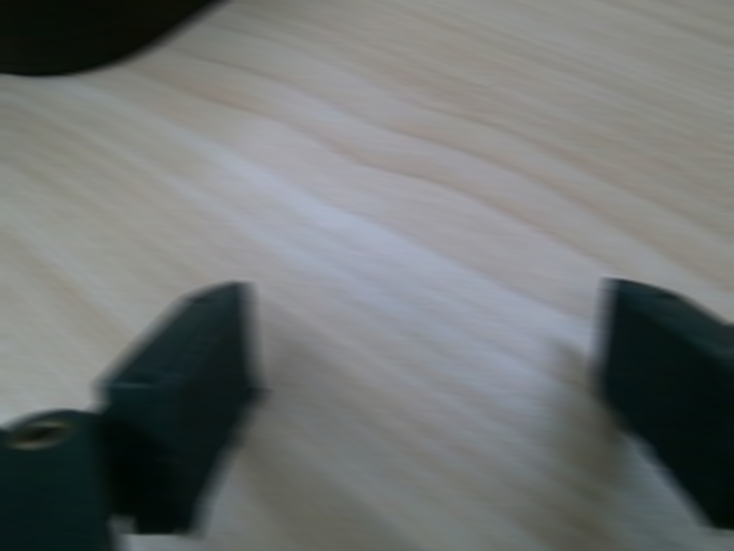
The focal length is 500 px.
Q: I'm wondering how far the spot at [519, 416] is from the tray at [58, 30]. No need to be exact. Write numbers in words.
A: Sixteen centimetres
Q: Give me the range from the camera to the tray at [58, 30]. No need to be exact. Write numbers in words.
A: Fourteen centimetres
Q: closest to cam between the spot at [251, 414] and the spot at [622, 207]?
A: The spot at [251, 414]
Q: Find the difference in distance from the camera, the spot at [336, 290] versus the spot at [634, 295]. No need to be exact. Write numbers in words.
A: Four centimetres
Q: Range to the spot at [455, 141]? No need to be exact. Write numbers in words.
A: Fourteen centimetres
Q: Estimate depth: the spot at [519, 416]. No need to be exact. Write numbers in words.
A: Ten centimetres
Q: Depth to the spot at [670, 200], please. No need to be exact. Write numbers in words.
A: Twelve centimetres
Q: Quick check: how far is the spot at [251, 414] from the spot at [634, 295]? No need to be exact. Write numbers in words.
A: Seven centimetres
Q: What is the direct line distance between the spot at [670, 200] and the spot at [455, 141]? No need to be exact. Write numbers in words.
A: Six centimetres
